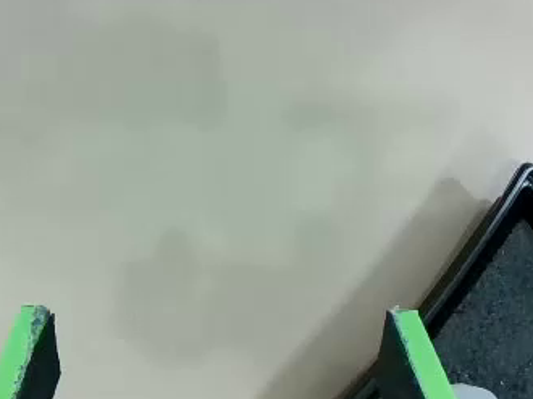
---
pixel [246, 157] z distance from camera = 26.2 centimetres
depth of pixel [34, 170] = 23.7 centimetres
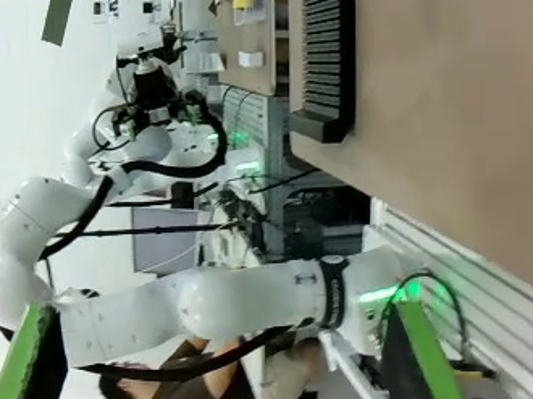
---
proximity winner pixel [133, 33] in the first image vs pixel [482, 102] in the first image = pixel [133, 33] in the first image
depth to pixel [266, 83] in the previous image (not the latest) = 26.7 centimetres
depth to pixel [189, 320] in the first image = 25.1 centimetres
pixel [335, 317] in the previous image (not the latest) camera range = 26.9 centimetres
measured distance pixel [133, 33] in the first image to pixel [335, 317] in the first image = 16.1 centimetres
